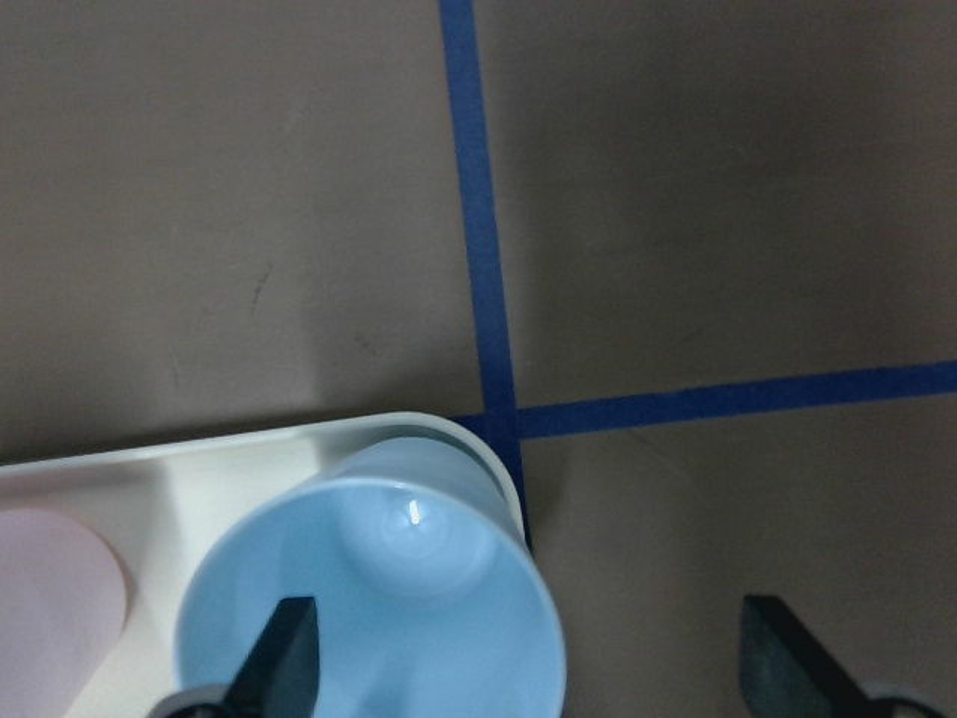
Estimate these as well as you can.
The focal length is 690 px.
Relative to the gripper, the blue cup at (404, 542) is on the left.
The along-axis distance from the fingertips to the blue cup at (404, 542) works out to 2 in.
